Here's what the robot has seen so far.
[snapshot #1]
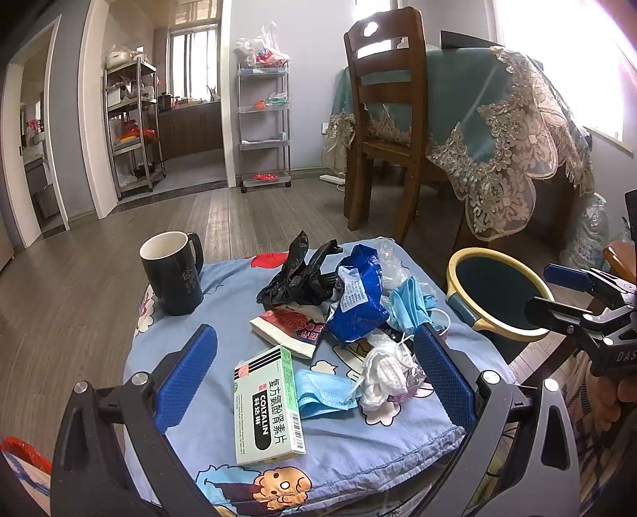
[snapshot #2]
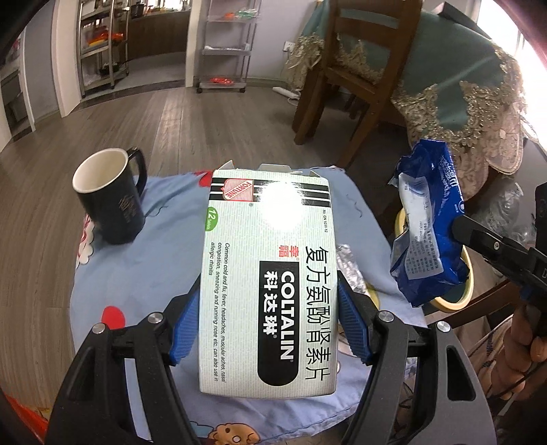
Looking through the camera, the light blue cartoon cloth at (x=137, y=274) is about 23.0 cm away.
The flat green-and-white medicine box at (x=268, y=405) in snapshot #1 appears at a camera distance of 20.3 cm.
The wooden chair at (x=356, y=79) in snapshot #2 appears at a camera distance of 55.5 cm.
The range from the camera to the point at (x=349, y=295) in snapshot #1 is 29.0 cm.
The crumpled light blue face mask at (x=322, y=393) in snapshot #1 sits 22.9 cm from the camera.
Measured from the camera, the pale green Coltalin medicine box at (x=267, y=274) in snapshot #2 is 10.0 cm away.
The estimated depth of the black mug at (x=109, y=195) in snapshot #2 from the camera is 18.5 cm.
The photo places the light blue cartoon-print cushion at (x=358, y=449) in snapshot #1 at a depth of 19.2 cm.
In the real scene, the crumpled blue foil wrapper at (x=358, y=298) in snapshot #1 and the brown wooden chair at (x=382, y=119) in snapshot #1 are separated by 74.2 cm, point to point.
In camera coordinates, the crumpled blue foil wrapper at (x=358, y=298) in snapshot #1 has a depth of 28.1 cm.
